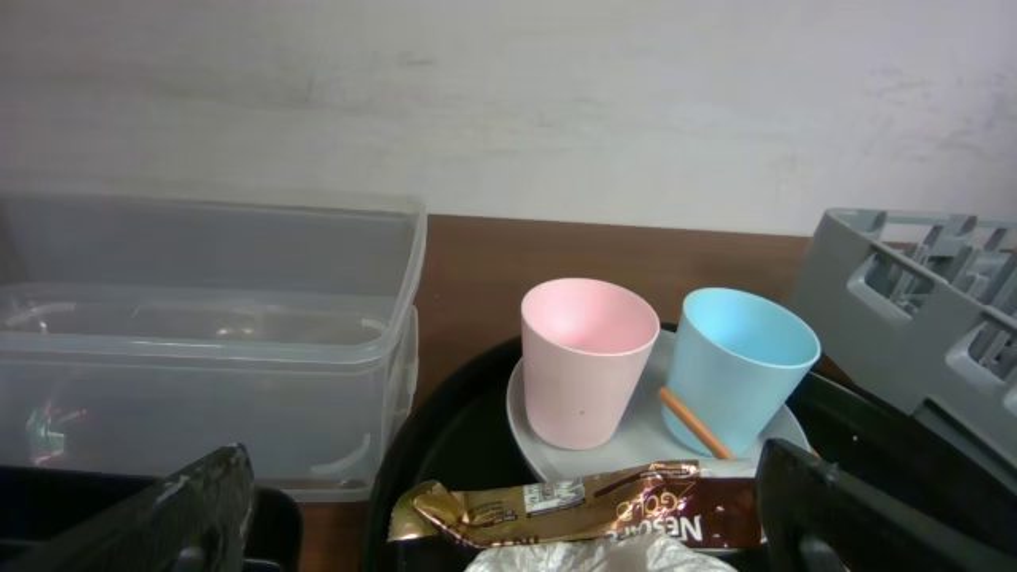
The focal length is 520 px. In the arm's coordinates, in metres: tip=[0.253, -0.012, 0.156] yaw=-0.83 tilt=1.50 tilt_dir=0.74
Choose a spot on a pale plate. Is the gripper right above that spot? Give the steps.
Pale plate: pixel (644, 444)
Spot straight below the gripper: below the picture
Error right in the picture: about 0.103 m
Error up in the picture: about 0.169 m
Picture right, in the arm's axes = (cos(yaw), sin(yaw)) = (cos(-0.83), sin(-0.83)) = (0.675, -0.738)
Picture up, in the arm's axes = (-sin(yaw), cos(yaw)) = (0.738, 0.675)
Move = error right * picture right + error up * picture up = 0.103 * (0.675, -0.738) + 0.169 * (0.738, 0.675) = (0.194, 0.038) m
New position = tip + move = (0.253, -0.012) + (0.194, 0.038) = (0.447, 0.026) m
Length of the move = sqrt(0.194^2 + 0.038^2) = 0.198 m
Lined up (within 0.02 m)? 0.198 >= 0.02, so no
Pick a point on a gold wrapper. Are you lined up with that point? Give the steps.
Gold wrapper: pixel (644, 499)
Spot straight below the gripper: below the picture
Error right in the picture: about 0.073 m
Error up in the picture: about 0.087 m
Picture right, in the arm's axes = (cos(yaw), sin(yaw)) = (cos(-0.83), sin(-0.83)) = (0.675, -0.738)
Picture up, in the arm's axes = (-sin(yaw), cos(yaw)) = (0.738, 0.675)
Move = error right * picture right + error up * picture up = 0.073 * (0.675, -0.738) + 0.087 * (0.738, 0.675) = (0.113, 0.005) m
New position = tip + move = (0.253, -0.012) + (0.113, 0.005) = (0.366, -0.007) m
Length of the move = sqrt(0.113^2 + 0.005^2) = 0.113 m
Lined up (within 0.02 m)? 0.113 >= 0.02, so no
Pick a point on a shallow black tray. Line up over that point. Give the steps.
Shallow black tray: pixel (453, 445)
Spot straight below the gripper: below the picture
Error right in the picture: about -0.018 m
Error up in the picture: about 0.157 m
Picture right, in the arm's axes = (cos(yaw), sin(yaw)) = (cos(-0.83), sin(-0.83)) = (0.675, -0.738)
Picture up, in the arm's axes = (-sin(yaw), cos(yaw)) = (0.738, 0.675)
Move = error right * picture right + error up * picture up = -0.018 * (0.675, -0.738) + 0.157 * (0.738, 0.675) = (0.104, 0.119) m
New position = tip + move = (0.253, -0.012) + (0.104, 0.119) = (0.357, 0.107) m
Length of the move = sqrt(0.104^2 + 0.119^2) = 0.158 m
Lined up to begin with (within 0.02 m)? 0.158 >= 0.02, so no
